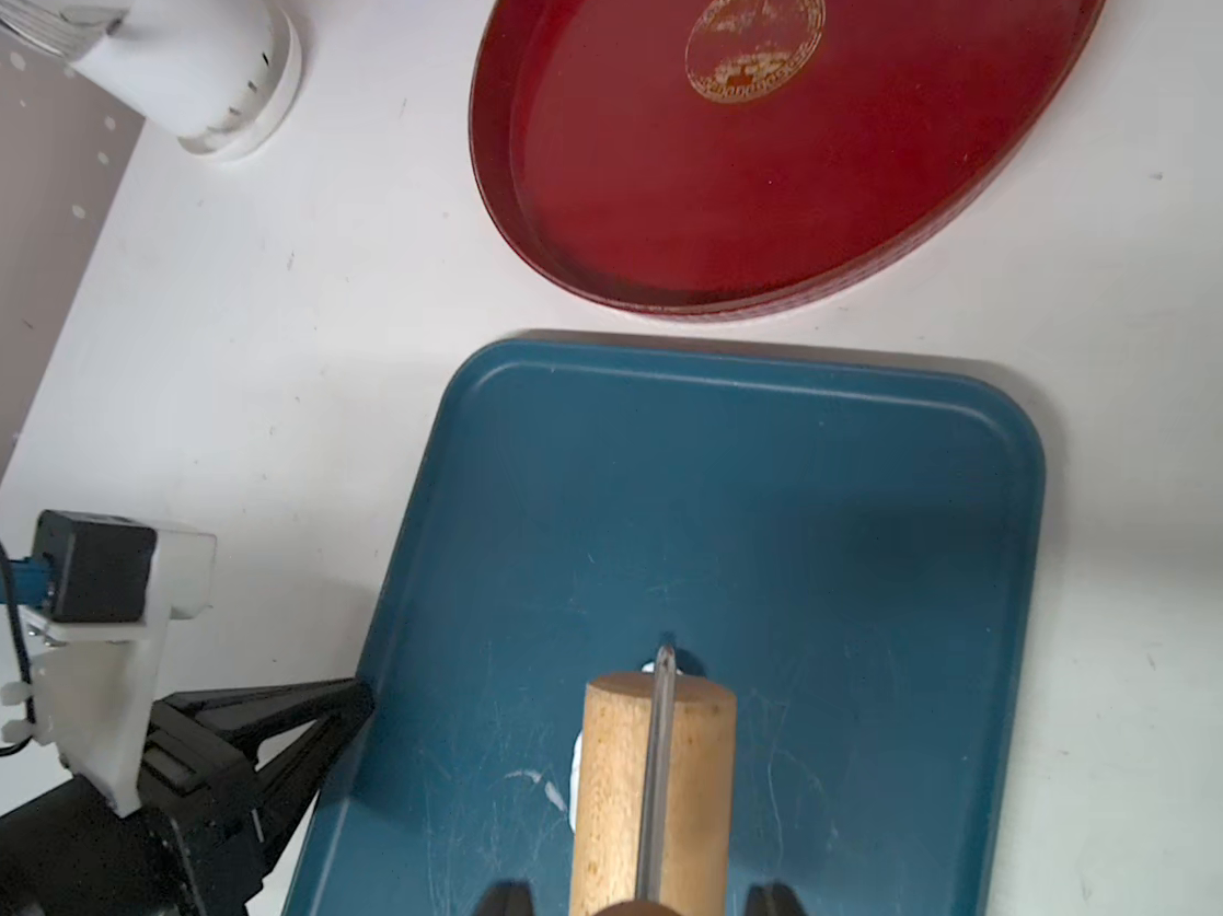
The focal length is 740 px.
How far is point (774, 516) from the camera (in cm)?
29.2
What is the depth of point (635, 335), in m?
0.348
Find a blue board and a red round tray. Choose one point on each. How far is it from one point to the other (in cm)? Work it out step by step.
Blue board: at (797, 516), depth ≈ 28.9 cm
Red round tray: at (782, 41), depth ≈ 35.2 cm
Offset across the image ≈ 21.1 cm
Depth offset = 35.2 - 28.9 = 6.3 cm
Distance = sqrt(offset across the image^2 + depth offset^2) = sqrt(21.1^2 + 6.3^2) = 22.0 cm
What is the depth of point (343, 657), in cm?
36.9
